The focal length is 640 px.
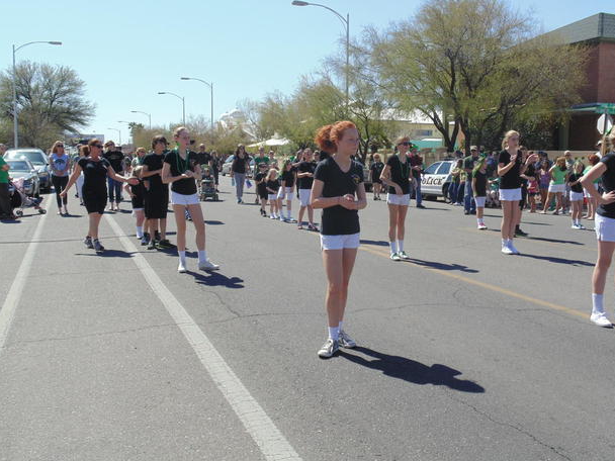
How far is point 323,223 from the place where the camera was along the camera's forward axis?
5262 millimetres

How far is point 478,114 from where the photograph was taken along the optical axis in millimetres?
30603

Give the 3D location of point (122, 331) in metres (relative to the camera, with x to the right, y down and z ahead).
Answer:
(-1.73, 0.94, 5.97)

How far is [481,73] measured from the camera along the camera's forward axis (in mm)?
30122

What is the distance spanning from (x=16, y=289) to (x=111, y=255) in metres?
2.57

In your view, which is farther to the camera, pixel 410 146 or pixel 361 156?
pixel 361 156

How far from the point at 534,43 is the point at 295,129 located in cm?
2957

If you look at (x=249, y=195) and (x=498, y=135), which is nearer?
(x=249, y=195)

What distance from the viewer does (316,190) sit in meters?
5.14

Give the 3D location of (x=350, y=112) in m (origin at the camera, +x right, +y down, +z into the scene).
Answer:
(2.85, -7.81, 42.08)

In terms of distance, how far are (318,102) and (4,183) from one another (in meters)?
31.6

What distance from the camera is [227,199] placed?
23.2 m

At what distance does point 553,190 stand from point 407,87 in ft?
52.8

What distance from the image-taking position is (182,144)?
28.6 ft

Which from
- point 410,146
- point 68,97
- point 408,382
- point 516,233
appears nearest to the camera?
point 408,382

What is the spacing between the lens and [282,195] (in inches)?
619

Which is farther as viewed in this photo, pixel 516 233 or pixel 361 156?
pixel 361 156

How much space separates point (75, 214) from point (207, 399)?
13754 millimetres

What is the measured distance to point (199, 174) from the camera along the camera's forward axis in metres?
9.03

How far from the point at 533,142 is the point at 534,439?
38577 mm

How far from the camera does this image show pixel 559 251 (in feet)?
36.0

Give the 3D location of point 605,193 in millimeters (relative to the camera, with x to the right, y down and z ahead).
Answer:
(2859, -355, 6100)

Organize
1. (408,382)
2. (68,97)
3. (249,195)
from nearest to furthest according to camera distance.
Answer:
(408,382), (249,195), (68,97)
